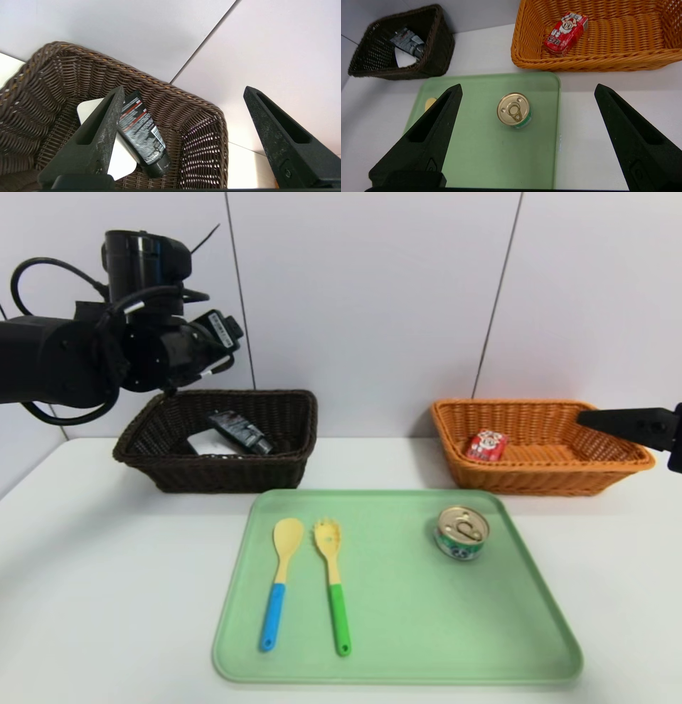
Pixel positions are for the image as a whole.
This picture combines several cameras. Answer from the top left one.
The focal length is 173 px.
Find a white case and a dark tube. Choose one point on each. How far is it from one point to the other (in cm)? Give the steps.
White case: at (119, 160), depth ≈ 24.8 cm
Dark tube: at (142, 133), depth ≈ 26.8 cm
Gap in the image plane ≈ 4.6 cm
Depth gap = 26.8 - 24.8 = 2.0 cm
Straight-line distance = sqrt(gap in the image plane^2 + depth gap^2) = sqrt(4.6^2 + 2.0^2) = 5.0 cm
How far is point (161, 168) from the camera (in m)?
0.269
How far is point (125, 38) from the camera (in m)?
0.231
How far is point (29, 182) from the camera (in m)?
0.206
